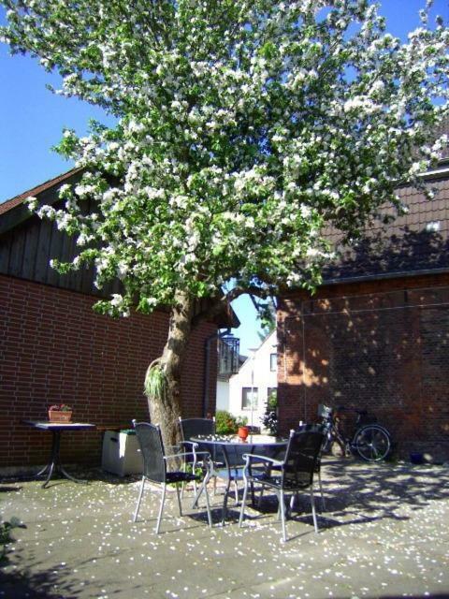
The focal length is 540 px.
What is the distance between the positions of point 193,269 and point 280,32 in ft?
14.0

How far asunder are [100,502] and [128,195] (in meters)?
4.10

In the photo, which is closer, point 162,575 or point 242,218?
point 162,575

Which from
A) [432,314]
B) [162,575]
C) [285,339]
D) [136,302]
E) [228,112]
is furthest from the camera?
[285,339]

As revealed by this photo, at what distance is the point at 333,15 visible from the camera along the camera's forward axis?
8891 millimetres

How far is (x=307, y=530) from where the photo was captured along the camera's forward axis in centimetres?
566

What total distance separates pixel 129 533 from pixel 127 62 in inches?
252

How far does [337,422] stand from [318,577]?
9.65 metres

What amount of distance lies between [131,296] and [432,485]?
19.3ft

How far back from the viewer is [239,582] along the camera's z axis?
403cm

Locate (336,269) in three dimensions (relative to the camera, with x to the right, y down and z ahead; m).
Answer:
(2.96, -0.81, 14.32)

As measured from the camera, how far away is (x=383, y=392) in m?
13.1

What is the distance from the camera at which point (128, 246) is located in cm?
746

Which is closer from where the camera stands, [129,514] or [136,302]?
[129,514]

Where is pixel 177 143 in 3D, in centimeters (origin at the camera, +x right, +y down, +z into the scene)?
(-69, -226, 783)

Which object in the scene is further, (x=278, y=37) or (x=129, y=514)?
(x=278, y=37)

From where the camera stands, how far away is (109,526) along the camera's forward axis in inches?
218

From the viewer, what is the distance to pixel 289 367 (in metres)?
14.8

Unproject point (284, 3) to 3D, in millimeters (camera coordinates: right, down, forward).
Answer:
(943, -4626, 8438)

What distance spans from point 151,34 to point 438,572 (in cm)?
804

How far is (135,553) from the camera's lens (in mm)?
4625

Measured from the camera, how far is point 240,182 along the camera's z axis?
6.97 metres

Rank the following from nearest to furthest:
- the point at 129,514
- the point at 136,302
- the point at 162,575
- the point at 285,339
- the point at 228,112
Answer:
the point at 162,575 → the point at 129,514 → the point at 228,112 → the point at 136,302 → the point at 285,339
